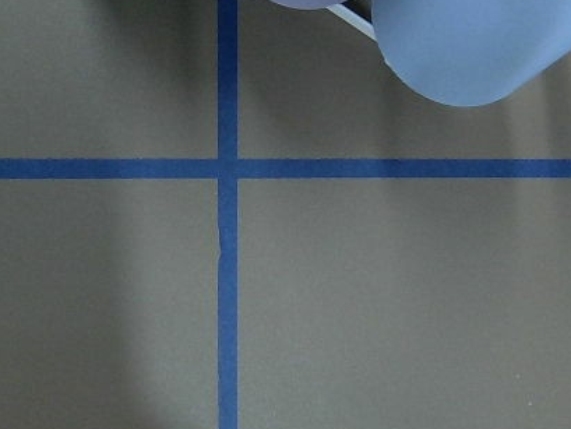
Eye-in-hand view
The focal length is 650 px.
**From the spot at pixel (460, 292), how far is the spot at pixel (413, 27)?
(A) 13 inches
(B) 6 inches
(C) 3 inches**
B

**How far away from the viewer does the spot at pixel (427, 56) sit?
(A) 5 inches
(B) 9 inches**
B

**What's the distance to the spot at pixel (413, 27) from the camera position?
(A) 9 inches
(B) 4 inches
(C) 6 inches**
A

